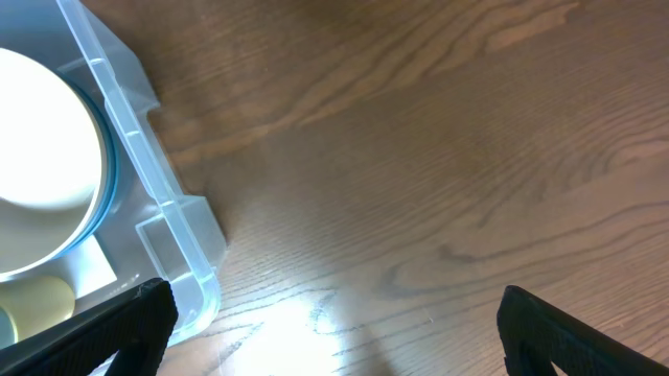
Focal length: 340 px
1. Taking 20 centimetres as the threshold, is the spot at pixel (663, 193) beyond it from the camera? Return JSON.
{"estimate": true}
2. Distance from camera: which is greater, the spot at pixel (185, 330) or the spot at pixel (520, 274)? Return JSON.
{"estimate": "spot at pixel (520, 274)"}
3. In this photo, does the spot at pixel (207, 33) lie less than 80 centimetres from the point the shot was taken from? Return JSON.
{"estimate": true}
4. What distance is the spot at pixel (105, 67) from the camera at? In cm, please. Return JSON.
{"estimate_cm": 22.1}
